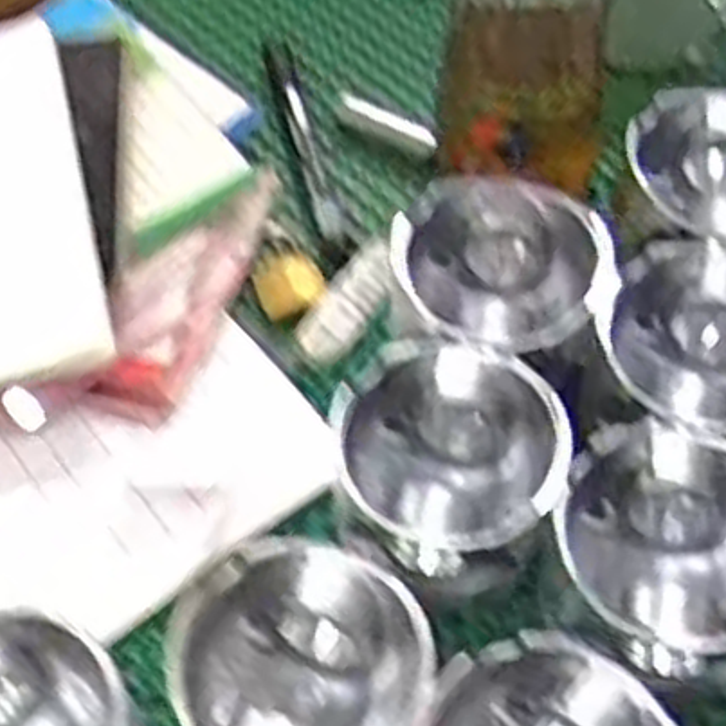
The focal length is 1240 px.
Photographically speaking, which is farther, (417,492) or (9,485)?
(9,485)

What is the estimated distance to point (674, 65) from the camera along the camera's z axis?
2.175 ft

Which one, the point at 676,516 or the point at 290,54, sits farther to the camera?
the point at 290,54

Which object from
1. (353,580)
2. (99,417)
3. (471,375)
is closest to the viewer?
(353,580)

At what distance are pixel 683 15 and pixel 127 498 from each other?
1.192ft

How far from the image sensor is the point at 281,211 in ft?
2.035

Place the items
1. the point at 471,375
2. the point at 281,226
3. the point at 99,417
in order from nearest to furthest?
the point at 471,375
the point at 99,417
the point at 281,226

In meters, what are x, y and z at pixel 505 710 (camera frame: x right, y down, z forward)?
(0.051, 0.124, 0.447)

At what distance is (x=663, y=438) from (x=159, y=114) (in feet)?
0.967

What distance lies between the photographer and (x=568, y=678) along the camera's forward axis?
42.9 cm

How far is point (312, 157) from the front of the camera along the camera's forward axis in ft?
2.045

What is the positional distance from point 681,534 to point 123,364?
24.2 cm

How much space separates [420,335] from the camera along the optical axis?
1.656 ft

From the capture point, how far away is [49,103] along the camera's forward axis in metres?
0.579

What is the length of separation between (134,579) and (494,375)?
16.9cm

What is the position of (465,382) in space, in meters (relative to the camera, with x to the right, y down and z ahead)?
(0.040, 0.008, 0.489)

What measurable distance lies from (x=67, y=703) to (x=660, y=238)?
0.301 m

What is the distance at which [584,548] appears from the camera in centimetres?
47.4

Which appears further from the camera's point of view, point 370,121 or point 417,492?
point 370,121

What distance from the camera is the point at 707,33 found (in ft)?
2.068

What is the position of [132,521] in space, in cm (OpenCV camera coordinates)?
(-9.6, 6.6, 51.6)

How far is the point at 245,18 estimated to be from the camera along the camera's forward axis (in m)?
0.684

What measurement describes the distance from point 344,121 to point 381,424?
0.204 m
